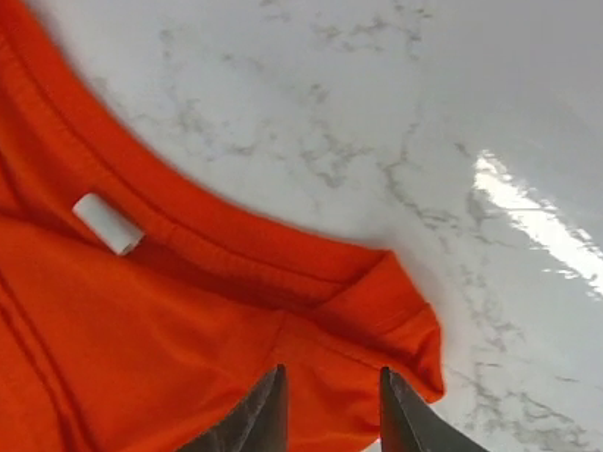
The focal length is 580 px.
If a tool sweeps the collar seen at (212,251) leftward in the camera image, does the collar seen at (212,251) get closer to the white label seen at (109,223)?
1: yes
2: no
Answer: 1
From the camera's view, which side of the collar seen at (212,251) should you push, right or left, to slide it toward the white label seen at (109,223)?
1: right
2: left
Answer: 1
